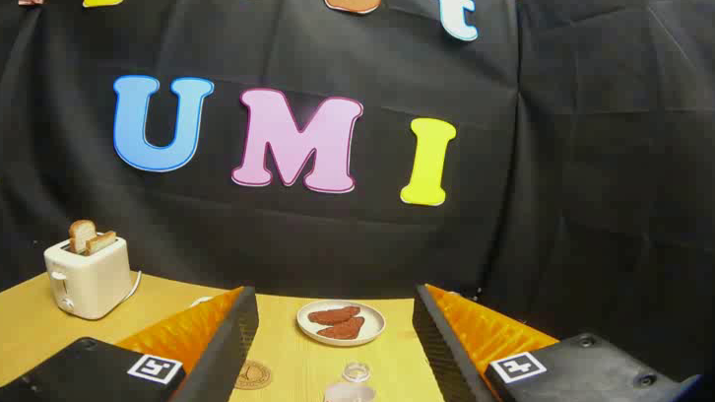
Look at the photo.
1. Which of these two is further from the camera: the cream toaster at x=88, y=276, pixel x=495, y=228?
pixel x=495, y=228
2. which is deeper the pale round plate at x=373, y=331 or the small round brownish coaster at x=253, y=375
the pale round plate
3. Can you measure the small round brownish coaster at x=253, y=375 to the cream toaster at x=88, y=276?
0.382 meters
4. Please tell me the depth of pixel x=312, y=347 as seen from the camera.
0.581 meters
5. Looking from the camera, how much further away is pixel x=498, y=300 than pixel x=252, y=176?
0.198 meters
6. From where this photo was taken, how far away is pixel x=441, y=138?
0.980 meters
